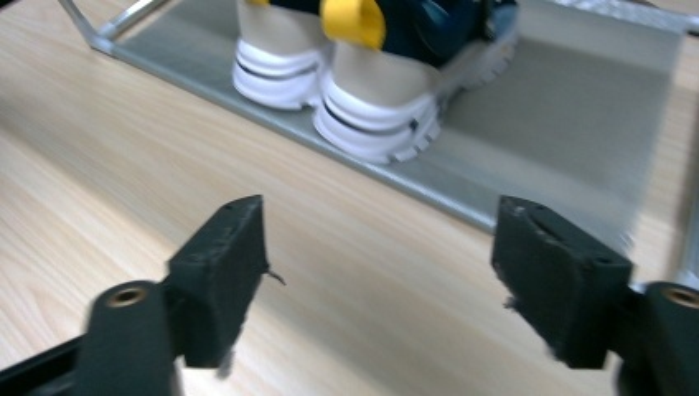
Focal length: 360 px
### Which is further off, pixel [562, 274] or pixel [284, 42]?
pixel [284, 42]

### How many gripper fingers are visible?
Two gripper fingers

### is the shoes at [363, 91] closer than 40 centimeters to the camera
Return a boolean.
true

### Is it pixel [393, 28] or pixel [421, 98] that's closer to the camera?
pixel [393, 28]

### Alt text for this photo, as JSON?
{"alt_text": "A robot gripper's two black fingers in front of a pair of shoes on a grey rack over a wood-grain surface"}

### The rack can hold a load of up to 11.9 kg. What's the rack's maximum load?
The rack's maximum load is 11.9 kg.

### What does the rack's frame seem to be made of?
The rack's frame seems to be made of metal.

